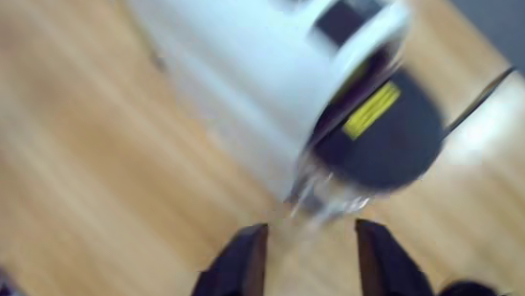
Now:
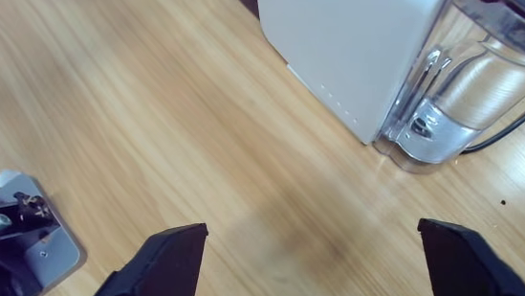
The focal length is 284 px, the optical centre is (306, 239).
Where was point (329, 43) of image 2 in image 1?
[236, 137]
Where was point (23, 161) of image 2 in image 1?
out of view
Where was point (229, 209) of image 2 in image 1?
[165, 265]
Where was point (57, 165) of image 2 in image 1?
[4, 237]
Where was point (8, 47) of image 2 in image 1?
out of view
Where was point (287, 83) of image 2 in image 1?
[209, 148]
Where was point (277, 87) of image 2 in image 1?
[201, 152]
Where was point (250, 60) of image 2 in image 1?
[174, 127]
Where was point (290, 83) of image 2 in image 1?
[212, 148]
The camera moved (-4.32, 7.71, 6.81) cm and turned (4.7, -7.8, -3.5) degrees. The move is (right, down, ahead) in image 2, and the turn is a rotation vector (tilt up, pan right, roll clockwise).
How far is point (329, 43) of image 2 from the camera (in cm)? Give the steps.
Same point in image 1: (236, 137)
Lens distortion: small
With the camera's turn undone = (236, 137) rotated by (-4.7, 7.8, 3.5) degrees = (282, 162)
Shift in y = 162 - 43 = 119 px
Pixels from centre = 162 - 239 = -77 px
Depth = (focal length * move down - pixels from centre * move ahead) / shift = (284 * 7.71 - (-77) * 6.81) / 119 = (2189.64 - (-524.37)) / 119 = 2714.01 / 119 = 22.8 cm
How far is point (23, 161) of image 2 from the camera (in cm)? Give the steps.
Same point in image 1: out of view, so can't triangulate
Estimated depth ≈ 27.0 cm
